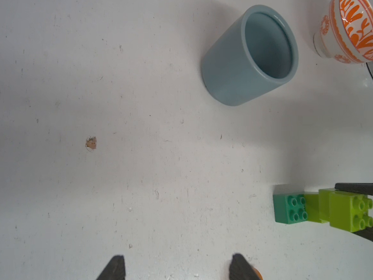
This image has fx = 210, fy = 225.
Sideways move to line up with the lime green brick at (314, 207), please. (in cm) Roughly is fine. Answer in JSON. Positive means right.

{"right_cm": 18}

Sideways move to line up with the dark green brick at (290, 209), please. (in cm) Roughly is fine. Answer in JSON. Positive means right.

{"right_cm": 15}

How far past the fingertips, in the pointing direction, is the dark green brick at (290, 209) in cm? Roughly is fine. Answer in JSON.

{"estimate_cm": 14}

